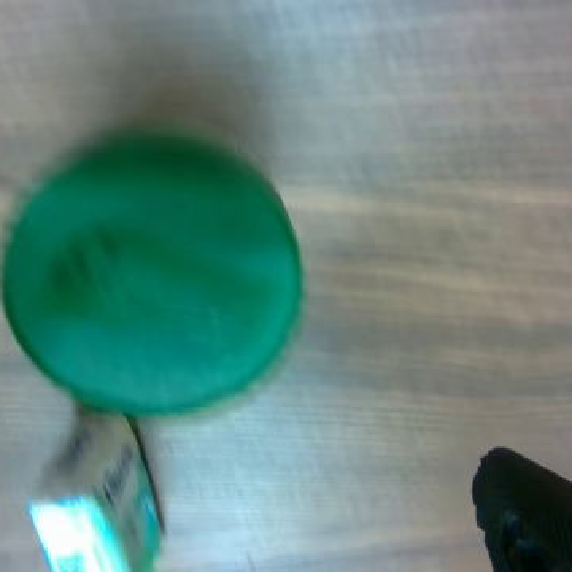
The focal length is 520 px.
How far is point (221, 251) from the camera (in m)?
0.107
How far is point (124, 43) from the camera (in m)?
0.169
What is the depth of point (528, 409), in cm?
22.2
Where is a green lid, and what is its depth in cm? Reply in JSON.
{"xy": [151, 270], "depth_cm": 10.7}
